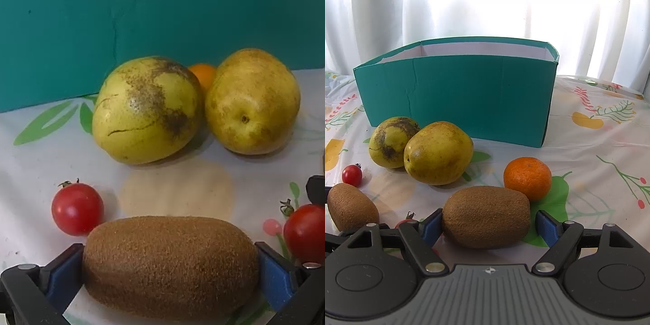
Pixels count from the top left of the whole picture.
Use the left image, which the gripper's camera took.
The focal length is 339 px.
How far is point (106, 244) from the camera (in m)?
0.12
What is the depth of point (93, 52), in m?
0.22
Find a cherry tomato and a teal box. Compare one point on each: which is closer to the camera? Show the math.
Cherry tomato: at (77, 209), depth ≈ 16.0 cm
Teal box: at (149, 18), depth ≈ 20.6 cm
Compare the depths: 16.0 < 20.6
Answer: cherry tomato
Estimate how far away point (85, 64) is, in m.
0.23
